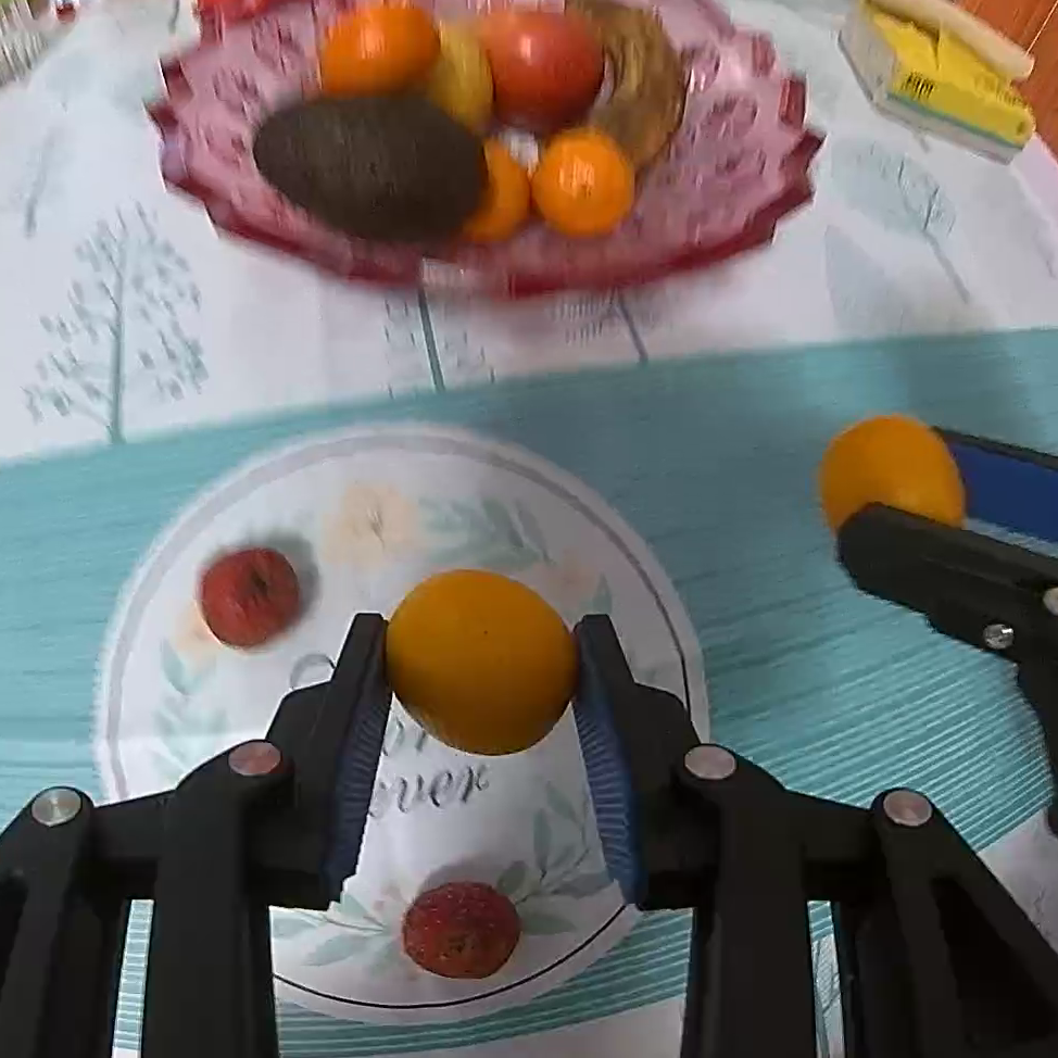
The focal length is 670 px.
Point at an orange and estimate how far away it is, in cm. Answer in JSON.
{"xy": [477, 654], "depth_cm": 10.4}
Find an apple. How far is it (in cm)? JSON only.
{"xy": [543, 57], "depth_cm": 24.8}
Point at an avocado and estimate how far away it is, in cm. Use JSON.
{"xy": [380, 168], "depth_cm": 19.1}
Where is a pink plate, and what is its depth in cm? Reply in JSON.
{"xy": [731, 174], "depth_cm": 23.8}
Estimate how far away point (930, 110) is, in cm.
32.5
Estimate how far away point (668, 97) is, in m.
0.25
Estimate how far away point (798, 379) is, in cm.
25.2
